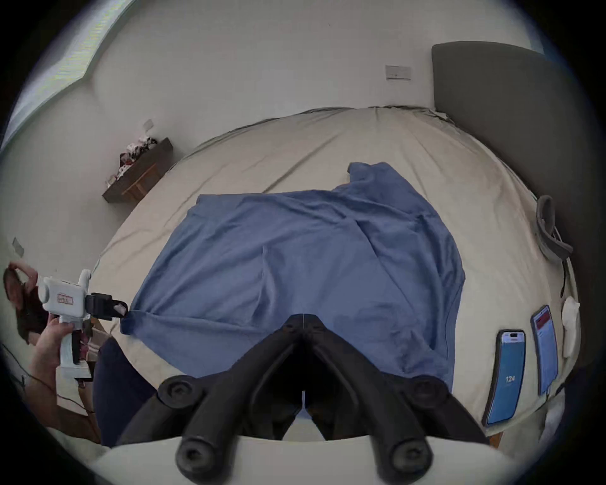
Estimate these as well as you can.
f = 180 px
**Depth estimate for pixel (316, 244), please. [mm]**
319 mm

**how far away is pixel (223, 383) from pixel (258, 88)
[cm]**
149.6 cm

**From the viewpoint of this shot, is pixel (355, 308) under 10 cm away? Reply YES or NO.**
NO

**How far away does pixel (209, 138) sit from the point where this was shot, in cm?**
134.0 cm

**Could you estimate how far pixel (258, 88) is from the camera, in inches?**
37.5 in

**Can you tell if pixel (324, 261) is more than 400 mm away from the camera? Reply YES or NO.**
NO

